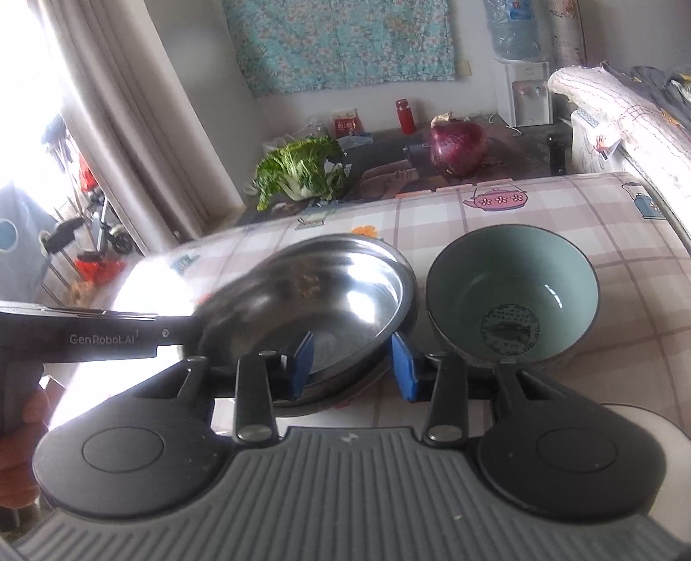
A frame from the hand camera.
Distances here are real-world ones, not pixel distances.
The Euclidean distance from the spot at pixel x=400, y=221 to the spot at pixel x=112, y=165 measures 56.9 inches.
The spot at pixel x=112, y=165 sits 44.8 inches from the camera.
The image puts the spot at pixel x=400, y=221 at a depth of 13.8 inches.
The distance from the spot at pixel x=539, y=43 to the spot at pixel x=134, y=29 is 79.9 inches.
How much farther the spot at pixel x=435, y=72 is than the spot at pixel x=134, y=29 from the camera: 22.1 inches.
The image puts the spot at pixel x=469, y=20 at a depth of 51.0 inches.
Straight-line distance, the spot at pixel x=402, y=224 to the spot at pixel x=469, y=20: 66.7 inches.
